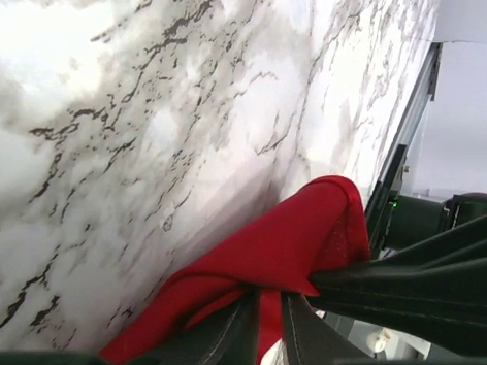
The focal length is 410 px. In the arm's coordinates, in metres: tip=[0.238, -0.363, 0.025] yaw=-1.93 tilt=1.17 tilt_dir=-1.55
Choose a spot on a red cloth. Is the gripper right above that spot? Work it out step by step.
Red cloth: pixel (315, 231)
Where the gripper would land: (263, 287)
Gap right in the picture ≈ 0.008 m
Gap up in the picture ≈ 0.023 m
Picture right, in the arm's axes = (cos(yaw), sin(yaw)) = (cos(-1.93), sin(-1.93)) = (-0.352, -0.936)
Picture up, in the arm's axes = (-sin(yaw), cos(yaw)) = (0.936, -0.352)
Move = gap right × picture right + gap up × picture up = 0.008 × (-0.352, -0.936) + 0.023 × (0.936, -0.352) = (0.019, -0.016) m
Goal = tip + move = (0.238, -0.363) + (0.019, -0.016) = (0.257, -0.379) m
Length of the move = √(0.019² + (-0.016)²) = 0.025 m
Lined up (within 0.02 m)? 0.025 ≥ 0.02, so no
